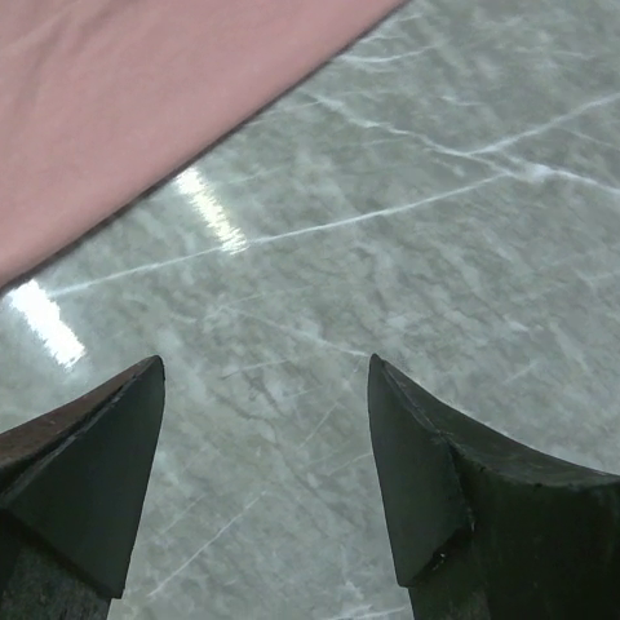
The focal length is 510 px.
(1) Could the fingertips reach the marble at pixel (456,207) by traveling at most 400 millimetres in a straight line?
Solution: yes
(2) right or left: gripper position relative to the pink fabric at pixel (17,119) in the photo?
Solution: right
